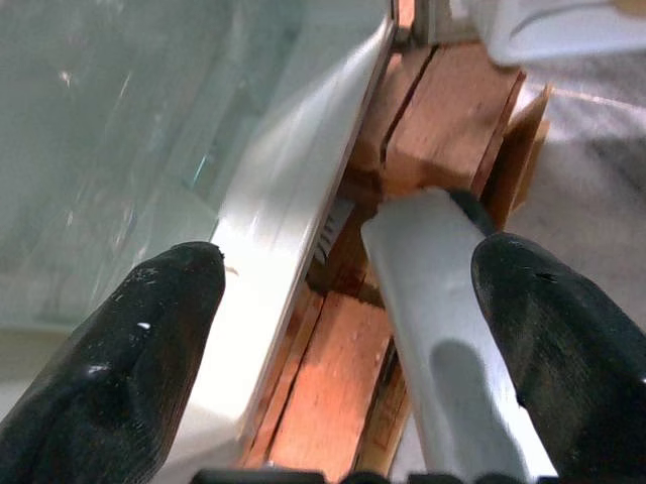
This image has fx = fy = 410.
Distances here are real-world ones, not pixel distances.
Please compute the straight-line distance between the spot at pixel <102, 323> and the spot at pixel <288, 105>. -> 34.1 cm or so.
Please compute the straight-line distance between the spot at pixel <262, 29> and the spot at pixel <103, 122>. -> 18.1 cm or so.
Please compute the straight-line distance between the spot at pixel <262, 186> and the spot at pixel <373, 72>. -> 15.3 cm or so.
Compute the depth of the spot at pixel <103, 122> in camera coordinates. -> 23.3 cm.
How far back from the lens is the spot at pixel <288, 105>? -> The spot at pixel <288, 105> sits about 37.7 cm away.
